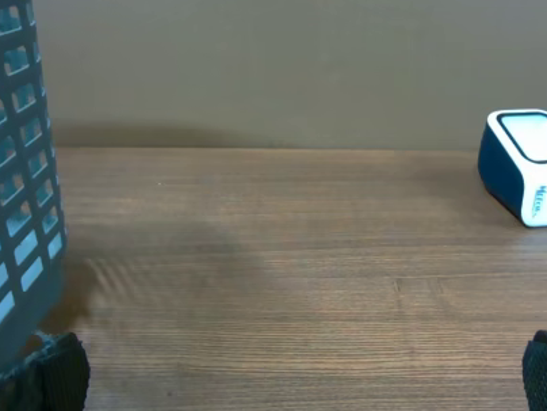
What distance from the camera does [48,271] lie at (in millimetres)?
321

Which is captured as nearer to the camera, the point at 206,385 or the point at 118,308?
the point at 206,385

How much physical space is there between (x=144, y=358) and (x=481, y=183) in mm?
420

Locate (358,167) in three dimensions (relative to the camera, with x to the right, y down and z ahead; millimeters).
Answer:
(109, -49, 560)

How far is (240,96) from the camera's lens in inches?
23.40

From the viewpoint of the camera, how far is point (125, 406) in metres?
0.280

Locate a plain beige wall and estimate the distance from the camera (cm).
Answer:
(279, 37), 54.9 cm

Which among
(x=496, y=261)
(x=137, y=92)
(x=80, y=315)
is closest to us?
(x=80, y=315)

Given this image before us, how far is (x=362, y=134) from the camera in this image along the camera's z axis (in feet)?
2.002

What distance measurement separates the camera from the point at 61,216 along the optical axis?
33.8 centimetres

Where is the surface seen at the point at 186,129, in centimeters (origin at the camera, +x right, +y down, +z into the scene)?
(-12.1, -10.6, 62.3)

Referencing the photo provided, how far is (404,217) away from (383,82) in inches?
8.23

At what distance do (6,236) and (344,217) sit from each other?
298mm

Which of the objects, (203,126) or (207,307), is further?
(203,126)

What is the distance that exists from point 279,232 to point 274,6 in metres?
0.283

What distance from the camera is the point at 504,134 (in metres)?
0.451

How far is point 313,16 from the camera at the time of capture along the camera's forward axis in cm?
53.3

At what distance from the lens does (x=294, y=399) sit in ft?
0.911
